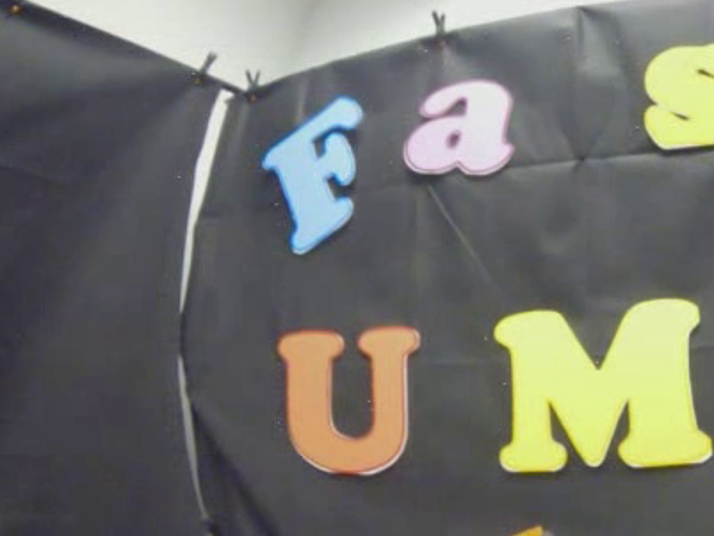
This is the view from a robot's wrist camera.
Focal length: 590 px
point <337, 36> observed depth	1.52 m
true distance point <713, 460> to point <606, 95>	0.77 m
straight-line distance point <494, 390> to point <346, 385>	0.29 m
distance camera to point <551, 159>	0.99 m
